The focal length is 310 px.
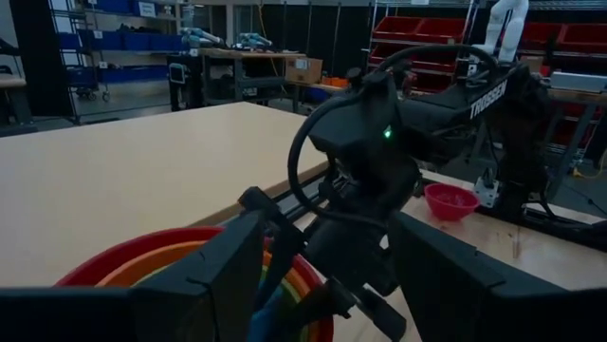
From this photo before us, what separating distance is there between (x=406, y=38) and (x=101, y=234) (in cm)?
382.2

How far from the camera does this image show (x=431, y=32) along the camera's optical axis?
3516 millimetres

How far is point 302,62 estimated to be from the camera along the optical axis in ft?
10.551

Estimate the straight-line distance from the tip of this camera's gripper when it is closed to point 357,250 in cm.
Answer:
14.6

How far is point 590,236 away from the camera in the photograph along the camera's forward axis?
630 mm

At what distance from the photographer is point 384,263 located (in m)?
0.247

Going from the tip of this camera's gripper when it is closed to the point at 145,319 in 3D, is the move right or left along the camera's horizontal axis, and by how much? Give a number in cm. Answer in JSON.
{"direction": "left", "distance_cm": 3.0}

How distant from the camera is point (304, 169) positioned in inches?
31.89

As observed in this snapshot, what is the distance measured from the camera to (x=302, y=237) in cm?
27.6

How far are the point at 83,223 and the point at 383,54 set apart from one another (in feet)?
12.522

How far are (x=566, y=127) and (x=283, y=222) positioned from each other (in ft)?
12.702

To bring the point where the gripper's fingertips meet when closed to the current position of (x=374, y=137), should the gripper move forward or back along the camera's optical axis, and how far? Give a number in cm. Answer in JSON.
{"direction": "forward", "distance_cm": 12.2}

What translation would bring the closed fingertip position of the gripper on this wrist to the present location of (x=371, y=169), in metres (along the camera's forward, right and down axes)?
(0.138, 0.043, -0.022)

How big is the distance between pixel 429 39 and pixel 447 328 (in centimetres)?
397.9

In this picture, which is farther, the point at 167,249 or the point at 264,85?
the point at 264,85

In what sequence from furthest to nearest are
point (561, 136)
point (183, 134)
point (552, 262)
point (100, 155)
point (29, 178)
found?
point (561, 136), point (183, 134), point (100, 155), point (29, 178), point (552, 262)

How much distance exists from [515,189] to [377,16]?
4145 millimetres

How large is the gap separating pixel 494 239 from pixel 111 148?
0.986 metres

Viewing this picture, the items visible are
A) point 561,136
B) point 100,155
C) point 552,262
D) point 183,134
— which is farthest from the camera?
point 561,136

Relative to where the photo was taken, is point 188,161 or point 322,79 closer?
point 188,161

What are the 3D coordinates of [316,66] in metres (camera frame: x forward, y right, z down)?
(3.224, 0.113, -1.120)

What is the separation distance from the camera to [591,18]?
124.13 inches

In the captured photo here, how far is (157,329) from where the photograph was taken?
0.131 ft

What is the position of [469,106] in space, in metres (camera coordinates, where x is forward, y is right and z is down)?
(0.331, 0.179, -0.072)

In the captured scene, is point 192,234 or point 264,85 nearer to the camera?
point 192,234

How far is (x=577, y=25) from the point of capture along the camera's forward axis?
312.0cm

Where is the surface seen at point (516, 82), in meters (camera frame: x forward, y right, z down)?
(0.393, 0.273, -0.118)
